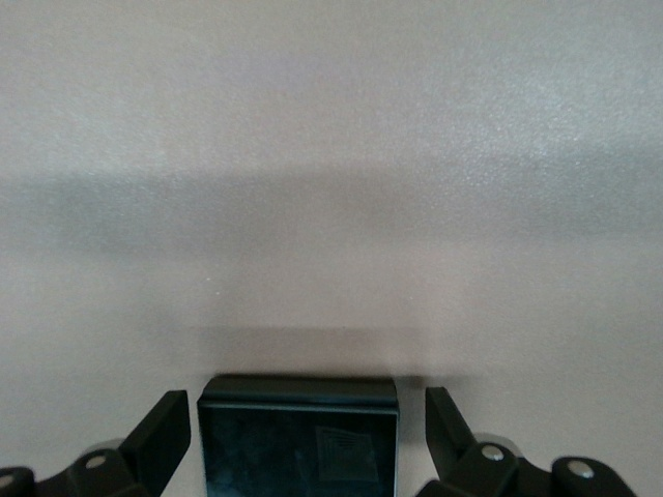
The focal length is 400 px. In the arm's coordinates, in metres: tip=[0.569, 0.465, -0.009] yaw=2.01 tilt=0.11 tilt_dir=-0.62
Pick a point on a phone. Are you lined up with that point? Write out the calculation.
Phone: at (297, 435)
Where the gripper would land: (307, 396)
Offset right in the picture ≈ 0.000 m
Offset up in the picture ≈ -0.001 m
Picture right, in the arm's axes = (cos(yaw), sin(yaw)) = (cos(2.01), sin(2.01)) = (-0.425, 0.905)
Picture up, in the arm's axes = (-sin(yaw), cos(yaw)) = (-0.905, -0.425)
Move = offset right * picture right + offset up * picture up = 0.000 * (-0.425, 0.905) + (-0.001) * (-0.905, -0.425) = (0.001, 0.000) m
Target = tip + move = (0.569, 0.465) + (0.001, 0.000) = (0.570, 0.465) m
Length of the move = sqrt(0.001^2 + 0.000^2) = 0.001 m
Lined up (within 0.02 m)? 0.001 < 0.02, so yes
